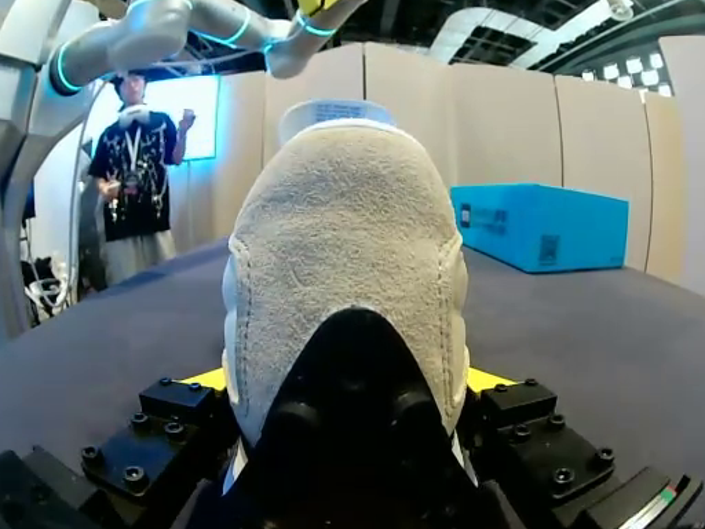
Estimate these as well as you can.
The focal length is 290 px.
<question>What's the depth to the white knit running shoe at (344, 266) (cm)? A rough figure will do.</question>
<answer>Around 8 centimeters.</answer>
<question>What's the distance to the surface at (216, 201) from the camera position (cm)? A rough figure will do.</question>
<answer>That's 192 centimeters.</answer>
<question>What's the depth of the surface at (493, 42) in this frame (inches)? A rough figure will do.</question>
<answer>I'd say 142 inches.</answer>
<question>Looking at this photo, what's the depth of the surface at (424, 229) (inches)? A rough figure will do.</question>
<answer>Looks like 3 inches.</answer>
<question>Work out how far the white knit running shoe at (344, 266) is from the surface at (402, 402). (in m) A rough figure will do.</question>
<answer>Estimated: 0.04 meters.</answer>
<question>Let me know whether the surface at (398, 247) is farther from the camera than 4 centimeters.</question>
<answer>yep</answer>
